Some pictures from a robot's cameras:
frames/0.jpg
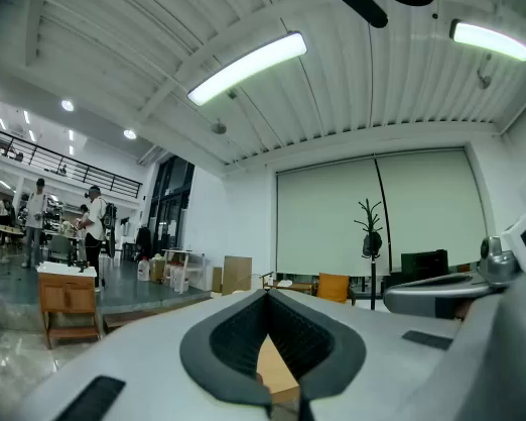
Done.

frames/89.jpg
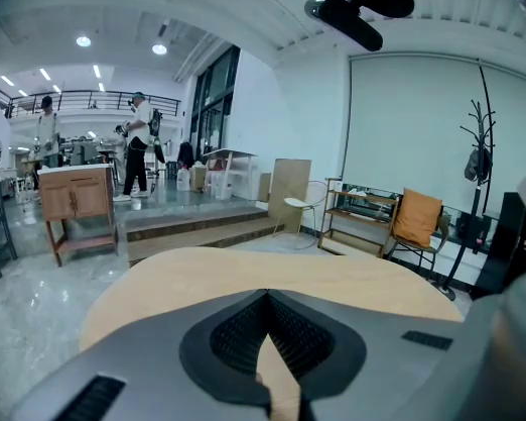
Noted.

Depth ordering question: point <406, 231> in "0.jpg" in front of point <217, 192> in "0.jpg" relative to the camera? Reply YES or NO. YES
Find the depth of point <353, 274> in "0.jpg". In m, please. 1.90
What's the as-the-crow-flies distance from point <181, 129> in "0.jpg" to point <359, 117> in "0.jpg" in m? 2.73
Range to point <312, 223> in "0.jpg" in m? 2.39
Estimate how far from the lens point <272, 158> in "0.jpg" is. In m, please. 2.69
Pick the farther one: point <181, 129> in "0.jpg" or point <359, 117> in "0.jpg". point <181, 129> in "0.jpg"
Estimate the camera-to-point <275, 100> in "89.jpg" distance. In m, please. 2.20
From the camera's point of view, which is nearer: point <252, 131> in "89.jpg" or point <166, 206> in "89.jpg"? point <166, 206> in "89.jpg"
